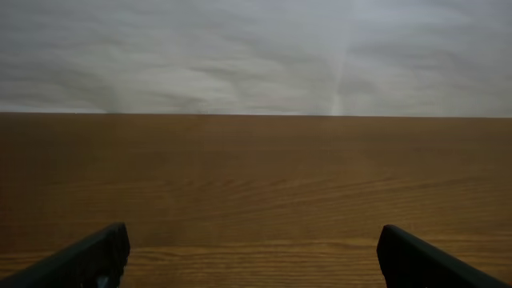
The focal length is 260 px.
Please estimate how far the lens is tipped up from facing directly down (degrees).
roughly 60°

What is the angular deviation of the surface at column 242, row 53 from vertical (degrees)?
roughly 1°

